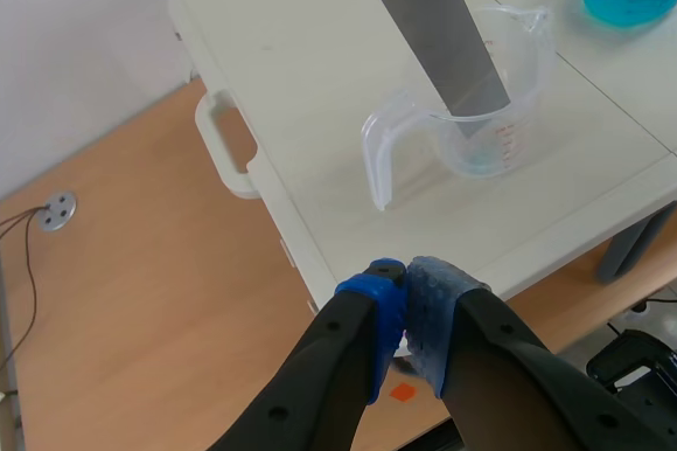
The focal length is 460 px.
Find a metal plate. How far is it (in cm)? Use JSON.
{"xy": [61, 206], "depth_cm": 75.9}
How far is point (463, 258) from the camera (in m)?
0.331
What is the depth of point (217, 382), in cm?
57.5
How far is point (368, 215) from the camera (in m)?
0.362
